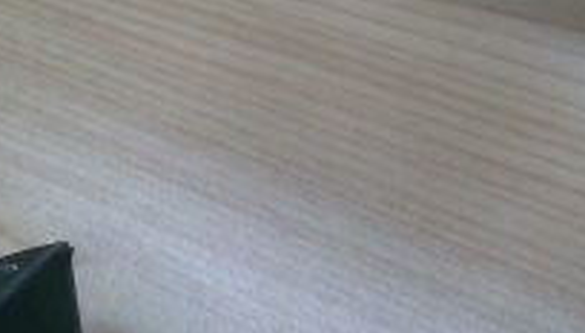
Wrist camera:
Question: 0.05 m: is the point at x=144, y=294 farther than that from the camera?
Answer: Yes.

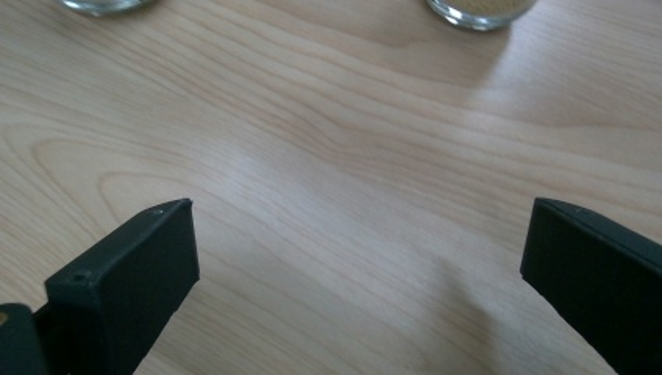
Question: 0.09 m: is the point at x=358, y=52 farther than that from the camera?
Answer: Yes.

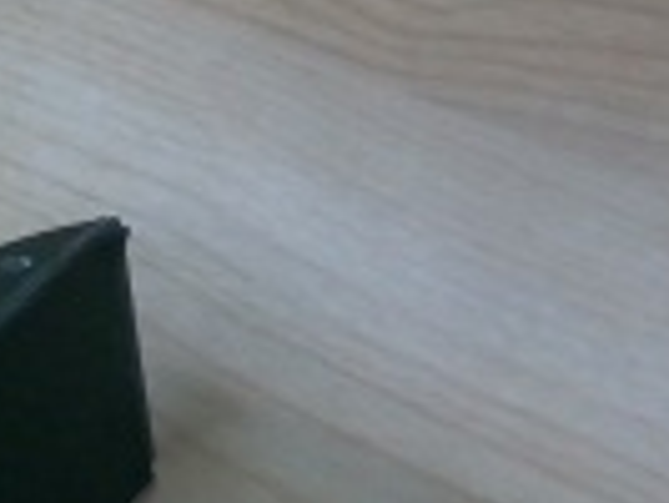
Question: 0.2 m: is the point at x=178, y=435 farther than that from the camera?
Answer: No.

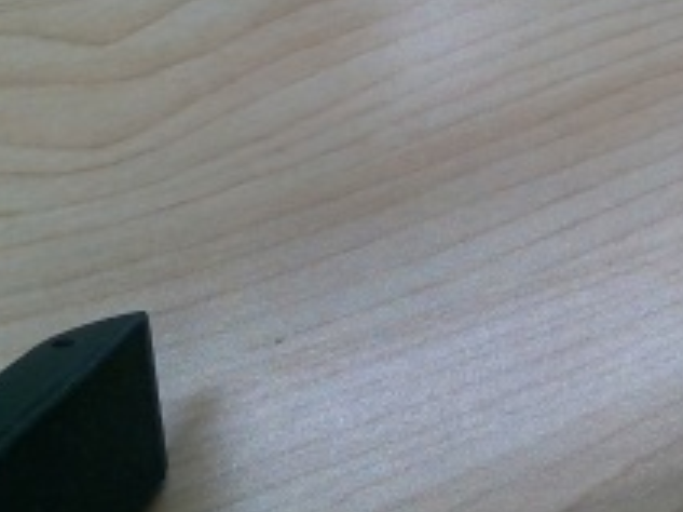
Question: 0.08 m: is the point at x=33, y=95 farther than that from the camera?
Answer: Yes.

